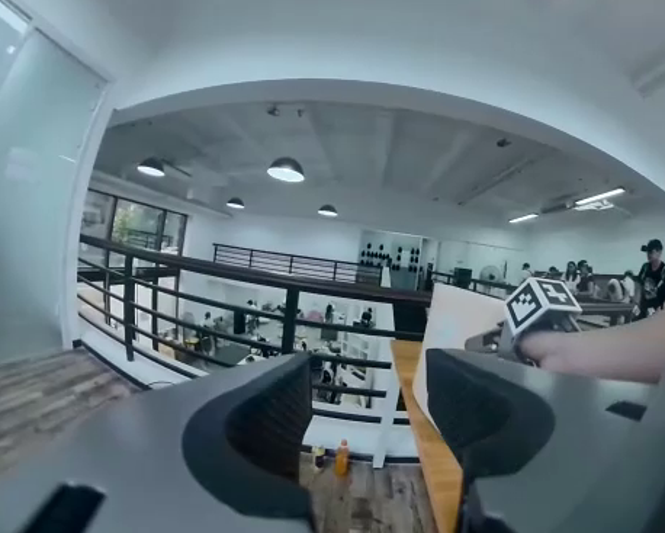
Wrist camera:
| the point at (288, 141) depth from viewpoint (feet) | 14 |
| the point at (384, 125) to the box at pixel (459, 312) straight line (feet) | 13 |
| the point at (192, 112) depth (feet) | 10 |
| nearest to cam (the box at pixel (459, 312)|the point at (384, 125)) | box at pixel (459, 312) |
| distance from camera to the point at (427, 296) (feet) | 3 |
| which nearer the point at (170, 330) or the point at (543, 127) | point at (543, 127) |
